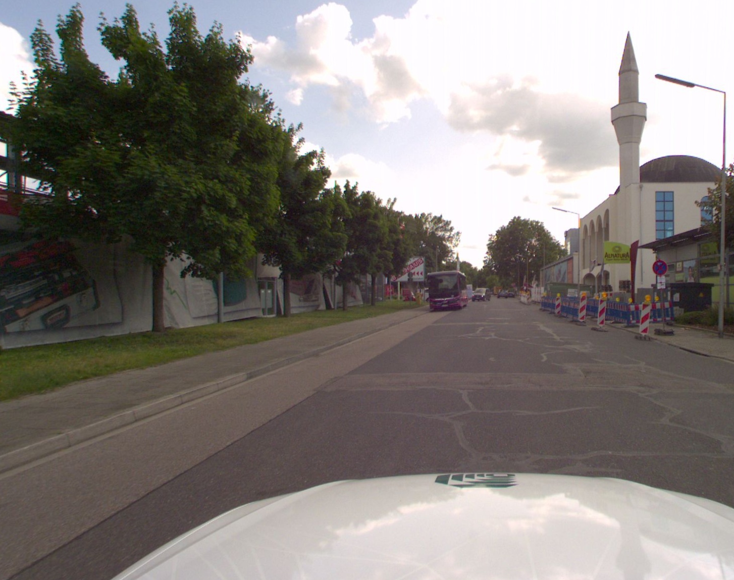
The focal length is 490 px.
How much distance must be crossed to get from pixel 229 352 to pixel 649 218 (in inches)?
1687

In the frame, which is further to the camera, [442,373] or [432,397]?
[442,373]

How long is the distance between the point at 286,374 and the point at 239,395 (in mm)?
1747

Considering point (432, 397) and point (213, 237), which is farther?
point (213, 237)

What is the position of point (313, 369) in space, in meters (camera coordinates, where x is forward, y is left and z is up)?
(10.69, 0.99, -1.64)

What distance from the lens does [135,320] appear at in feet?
60.1

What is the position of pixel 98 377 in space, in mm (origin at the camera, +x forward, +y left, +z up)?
(9846, 4545, -1518)

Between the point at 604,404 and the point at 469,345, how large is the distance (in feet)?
23.9

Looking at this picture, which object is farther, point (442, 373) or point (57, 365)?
point (57, 365)

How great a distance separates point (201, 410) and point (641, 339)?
13.5 m

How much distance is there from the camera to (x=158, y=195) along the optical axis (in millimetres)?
12765

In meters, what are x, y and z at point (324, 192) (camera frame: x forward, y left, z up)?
(25.87, 1.87, 4.92)

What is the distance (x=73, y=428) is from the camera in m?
6.59

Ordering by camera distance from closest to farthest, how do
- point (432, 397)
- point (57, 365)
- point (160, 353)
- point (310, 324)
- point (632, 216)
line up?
point (432, 397)
point (57, 365)
point (160, 353)
point (310, 324)
point (632, 216)

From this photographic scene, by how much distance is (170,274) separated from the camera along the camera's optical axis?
788 inches

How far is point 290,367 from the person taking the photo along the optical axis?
11.7 meters

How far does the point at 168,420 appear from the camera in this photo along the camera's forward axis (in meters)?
7.20

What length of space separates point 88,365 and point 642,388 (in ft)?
33.1

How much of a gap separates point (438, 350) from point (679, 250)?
26.7m

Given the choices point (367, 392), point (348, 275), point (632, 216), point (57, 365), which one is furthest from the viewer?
point (632, 216)

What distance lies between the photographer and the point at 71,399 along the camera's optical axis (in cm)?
834

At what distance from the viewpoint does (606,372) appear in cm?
847

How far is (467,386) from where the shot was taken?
25.4 feet
